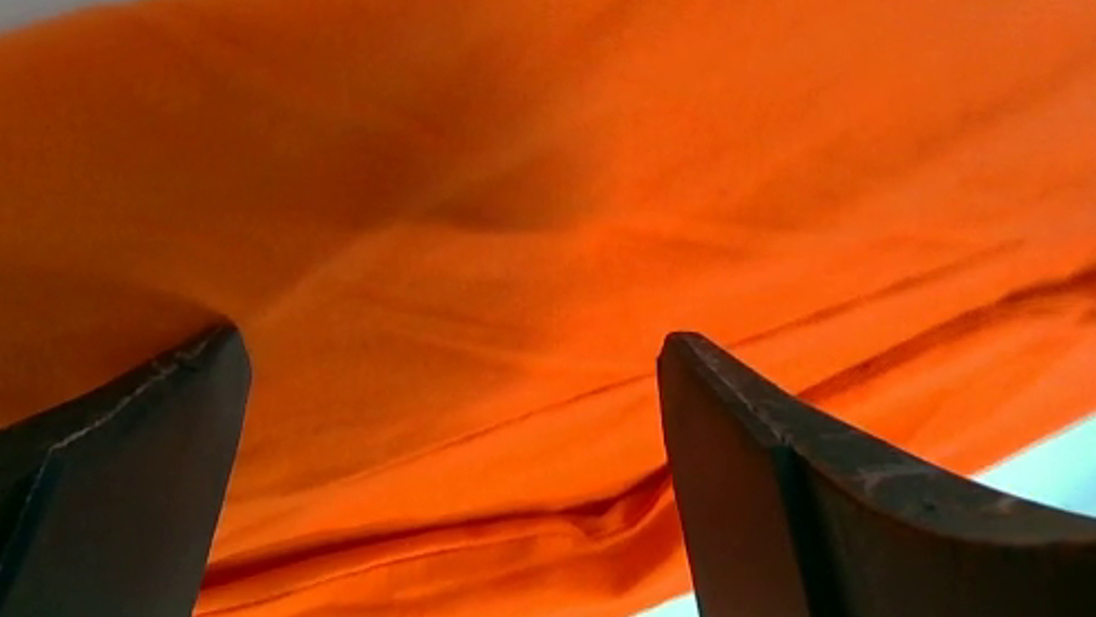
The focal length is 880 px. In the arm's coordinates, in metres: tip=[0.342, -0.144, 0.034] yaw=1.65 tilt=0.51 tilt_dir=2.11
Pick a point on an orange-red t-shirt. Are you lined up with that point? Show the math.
Orange-red t-shirt: pixel (883, 148)
Spot straight below the gripper: (416, 304)
Gap right in the image ≈ 0.106 m
Gap up in the image ≈ 0.008 m
Image right, in the arm's axes = (cos(yaw), sin(yaw)) = (cos(1.65), sin(1.65)) = (-0.079, 0.997)
Image up, in the arm's axes = (-sin(yaw), cos(yaw)) = (-0.997, -0.079)
Move = gap right × image right + gap up × image up = 0.106 × (-0.079, 0.997) + 0.008 × (-0.997, -0.079) = (-0.016, 0.105) m
Goal = tip + move = (0.342, -0.144) + (-0.016, 0.105) = (0.326, -0.039) m
Length of the move = √((-0.016)² + 0.105²) = 0.106 m
Lined up (within 0.02 m)? 0.106 ≥ 0.02, so no
